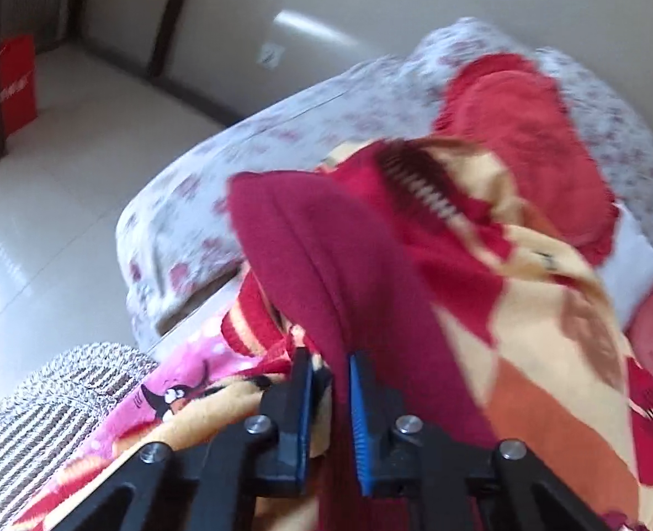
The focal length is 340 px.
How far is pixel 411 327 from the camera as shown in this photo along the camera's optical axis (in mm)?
164

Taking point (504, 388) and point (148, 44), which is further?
point (148, 44)

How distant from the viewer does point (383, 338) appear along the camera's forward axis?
6.00 inches

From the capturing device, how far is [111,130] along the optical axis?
2.978ft

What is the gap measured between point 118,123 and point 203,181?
0.992 meters

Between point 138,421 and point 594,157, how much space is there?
88.5 cm

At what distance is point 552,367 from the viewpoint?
217 millimetres

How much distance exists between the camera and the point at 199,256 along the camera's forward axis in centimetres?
23.4

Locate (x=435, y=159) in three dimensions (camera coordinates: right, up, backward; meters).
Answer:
(0.095, 0.092, -0.275)

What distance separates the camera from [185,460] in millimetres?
64

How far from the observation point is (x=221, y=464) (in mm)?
60

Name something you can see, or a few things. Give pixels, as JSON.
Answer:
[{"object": "striped cushion", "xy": [31, 424]}, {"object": "red bag", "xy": [17, 98]}]

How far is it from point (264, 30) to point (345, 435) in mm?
1247

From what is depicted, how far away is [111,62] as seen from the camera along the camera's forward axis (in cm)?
111.2

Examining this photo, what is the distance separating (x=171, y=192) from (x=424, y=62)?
24.57 inches

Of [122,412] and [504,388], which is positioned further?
[504,388]

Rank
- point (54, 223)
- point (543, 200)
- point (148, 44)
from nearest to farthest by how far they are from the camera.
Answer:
1. point (543, 200)
2. point (54, 223)
3. point (148, 44)

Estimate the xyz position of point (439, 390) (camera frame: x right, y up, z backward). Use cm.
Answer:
(5.7, -6.2, -15.4)
